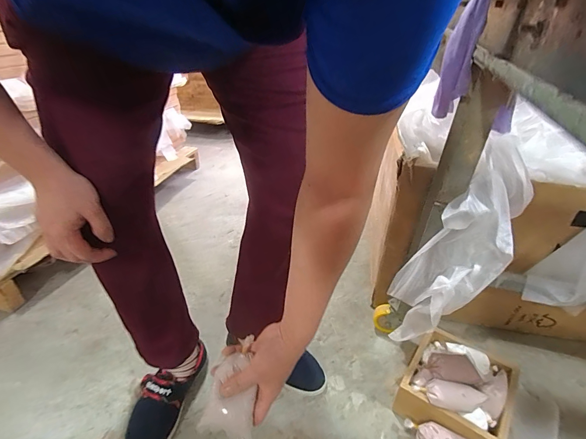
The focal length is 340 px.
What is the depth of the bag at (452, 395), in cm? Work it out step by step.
Edges: (424, 388), (485, 400)
True size ≈ 11.4 cm
Size in pixels = √((485 - 424)² + (400 - 388)²) = 62 px
Distance = focal length × true size / size in pixels = 340 × 11.4 / 62 = 62.5 cm
